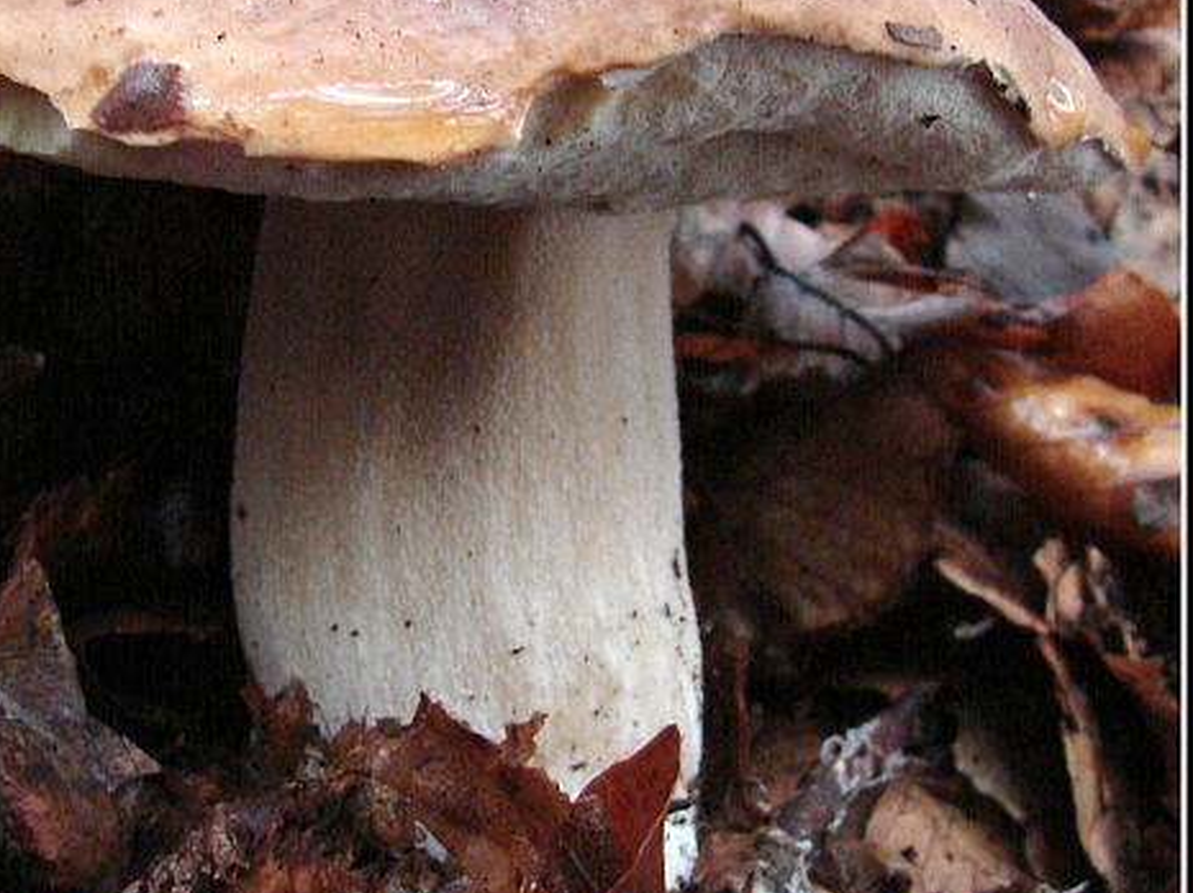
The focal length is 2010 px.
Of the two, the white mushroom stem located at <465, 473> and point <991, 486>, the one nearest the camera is the white mushroom stem located at <465, 473>.
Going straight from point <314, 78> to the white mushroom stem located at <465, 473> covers 3.0 inches.
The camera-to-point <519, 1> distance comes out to 7.5 inches.
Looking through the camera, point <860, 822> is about 10.7 inches away.
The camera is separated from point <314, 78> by 7.2 inches.
